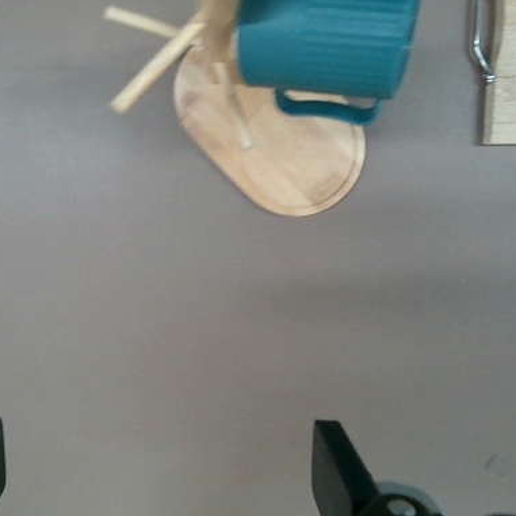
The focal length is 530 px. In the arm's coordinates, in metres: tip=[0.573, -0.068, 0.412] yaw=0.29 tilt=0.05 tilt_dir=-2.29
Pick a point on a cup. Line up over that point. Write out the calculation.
Cup: pixel (327, 26)
Going straight down, the gripper lands at: (198, 265)
Error right in the picture ~ 0.085 m
Error up in the picture ~ 0.173 m
Picture right, in the arm's axes = (cos(yaw), sin(yaw)) = (cos(0.29), sin(0.29)) = (0.958, 0.286)
Picture up, in the arm's axes = (-sin(yaw), cos(yaw)) = (-0.286, 0.958)
Move = error right * picture right + error up * picture up = 0.085 * (0.958, 0.286) + 0.173 * (-0.286, 0.958) = (0.032, 0.190) m
Target = tip + move = (0.573, -0.068) + (0.032, 0.190) = (0.605, 0.122) m
Distance to move = sqrt(0.032**2 + 0.190**2) = 0.193 m
Lined up to begin with (within 0.02 m)? 0.193 >= 0.02, so no
